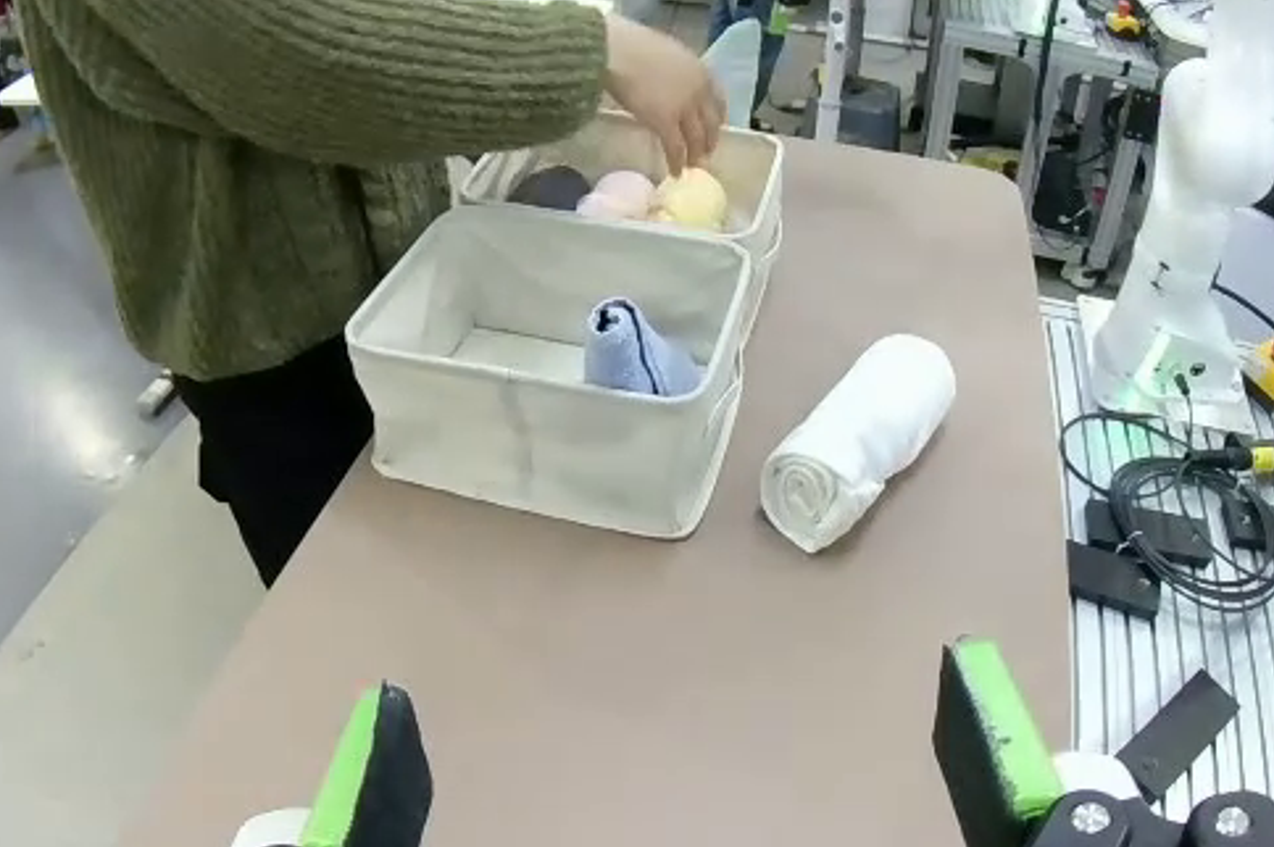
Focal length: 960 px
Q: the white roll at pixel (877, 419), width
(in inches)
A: 3.2 inches
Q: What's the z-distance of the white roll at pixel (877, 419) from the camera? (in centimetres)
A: 71.0 centimetres
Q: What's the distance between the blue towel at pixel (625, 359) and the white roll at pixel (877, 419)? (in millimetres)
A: 213 millimetres
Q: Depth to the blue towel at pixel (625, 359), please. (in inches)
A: 25.4 inches
